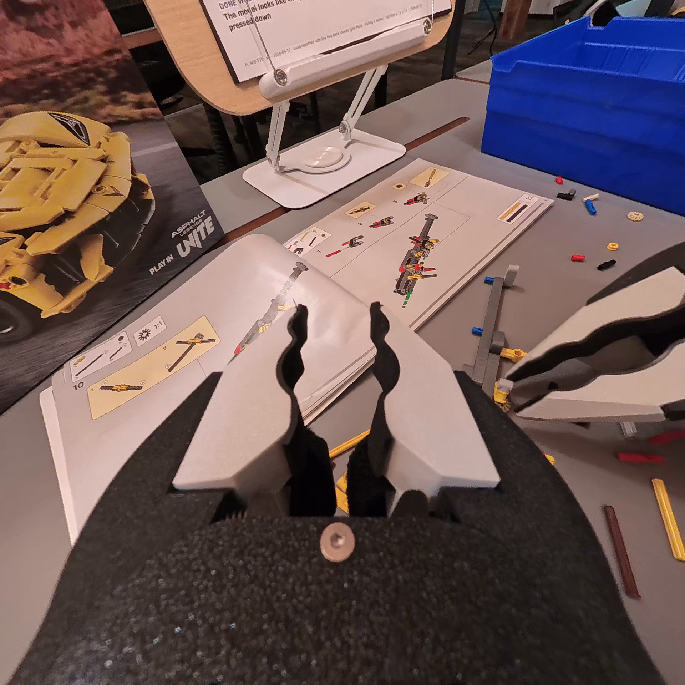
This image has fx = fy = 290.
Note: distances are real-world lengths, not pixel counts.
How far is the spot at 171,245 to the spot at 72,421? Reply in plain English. Somewhere around 18.9 cm.
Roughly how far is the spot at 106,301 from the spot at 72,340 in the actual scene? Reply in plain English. About 4.6 cm.
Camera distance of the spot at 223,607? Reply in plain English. It's roughly 4.3 cm from the lens.
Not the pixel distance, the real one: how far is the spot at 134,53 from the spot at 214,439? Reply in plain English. Roughly 172.0 cm in a straight line.
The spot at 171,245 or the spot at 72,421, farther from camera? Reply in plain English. Probably the spot at 171,245.
